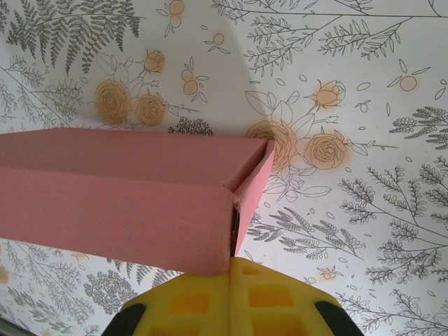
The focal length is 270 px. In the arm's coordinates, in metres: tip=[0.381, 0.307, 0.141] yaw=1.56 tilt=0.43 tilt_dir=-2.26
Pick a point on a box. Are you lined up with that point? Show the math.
Box: pixel (113, 203)
Spot straight below the gripper: (283, 186)
Gap right in the picture ≈ -0.035 m
Gap up in the picture ≈ 0.025 m, ignoring height (the point only appears below the landing spot because of the viewpoint)
Picture right, in the arm's axes = (cos(yaw), sin(yaw)) = (cos(1.56), sin(1.56)) = (0.011, 1.000)
Picture up, in the arm's axes = (-sin(yaw), cos(yaw)) = (-1.000, 0.011)
Move = gap right × picture right + gap up × picture up = -0.035 × (0.011, 1.000) + 0.025 × (-1.000, 0.011) = (-0.025, -0.035) m
Target = tip + move = (0.381, 0.307) + (-0.025, -0.035) = (0.356, 0.272) m
Length of the move = √((-0.025)² + (-0.035)²) = 0.043 m
Lined up (within 0.02 m)? 0.043 ≥ 0.02, so no
